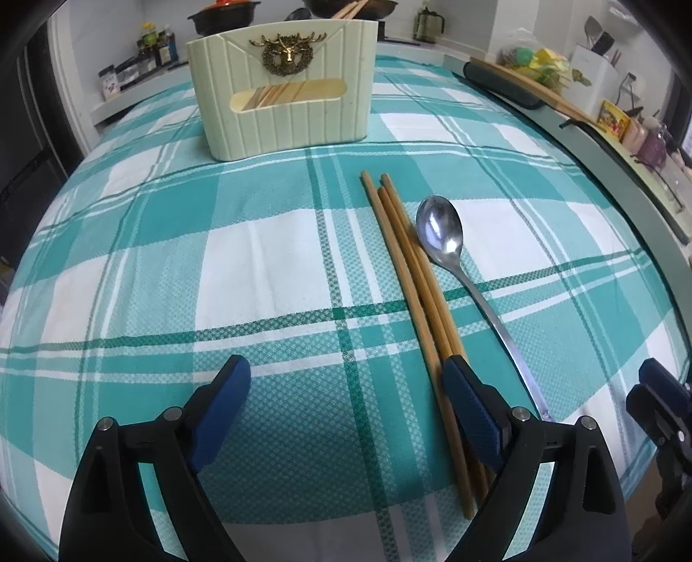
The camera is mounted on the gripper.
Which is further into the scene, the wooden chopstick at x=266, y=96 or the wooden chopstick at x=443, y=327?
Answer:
wooden chopstick at x=266, y=96
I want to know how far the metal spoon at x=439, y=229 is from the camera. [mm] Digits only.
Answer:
145
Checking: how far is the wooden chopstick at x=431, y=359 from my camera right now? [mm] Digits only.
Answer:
119
